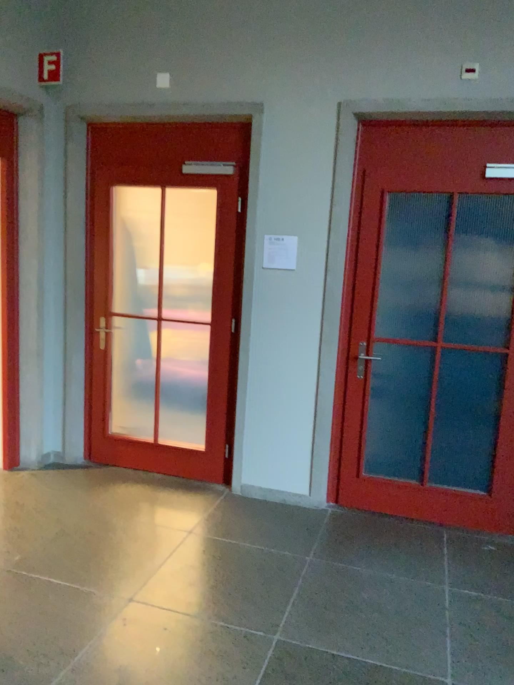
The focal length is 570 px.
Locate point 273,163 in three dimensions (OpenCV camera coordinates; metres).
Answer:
(0.10, -1.04, 3.46)

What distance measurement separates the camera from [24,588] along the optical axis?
8.36 ft

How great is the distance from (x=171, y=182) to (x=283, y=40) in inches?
42.8

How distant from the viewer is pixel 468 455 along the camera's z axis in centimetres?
340

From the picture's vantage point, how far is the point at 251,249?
3.58m

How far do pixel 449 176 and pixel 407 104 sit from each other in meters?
0.47

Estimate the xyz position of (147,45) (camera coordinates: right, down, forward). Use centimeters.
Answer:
(-69, -183, 360)

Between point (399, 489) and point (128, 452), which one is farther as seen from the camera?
point (128, 452)

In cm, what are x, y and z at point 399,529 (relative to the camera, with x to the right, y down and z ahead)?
(83, 114, 333)

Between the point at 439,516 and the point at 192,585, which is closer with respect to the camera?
the point at 192,585

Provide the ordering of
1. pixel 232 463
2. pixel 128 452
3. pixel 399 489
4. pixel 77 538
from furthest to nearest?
pixel 128 452 > pixel 232 463 > pixel 399 489 > pixel 77 538

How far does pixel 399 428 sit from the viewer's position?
350cm

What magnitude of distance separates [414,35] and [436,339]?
67.6 inches

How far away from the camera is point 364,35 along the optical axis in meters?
3.22

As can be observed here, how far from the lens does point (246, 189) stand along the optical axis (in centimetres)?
356

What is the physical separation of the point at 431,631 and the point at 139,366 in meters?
2.94

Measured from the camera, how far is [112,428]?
412cm

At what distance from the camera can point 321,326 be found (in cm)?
350

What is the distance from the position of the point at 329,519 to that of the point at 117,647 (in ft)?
5.04

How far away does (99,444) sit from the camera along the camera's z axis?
4.09 m

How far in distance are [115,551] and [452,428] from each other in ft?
6.67

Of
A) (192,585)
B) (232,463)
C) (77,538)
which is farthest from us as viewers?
(232,463)

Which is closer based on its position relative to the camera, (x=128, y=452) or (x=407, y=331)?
(x=407, y=331)
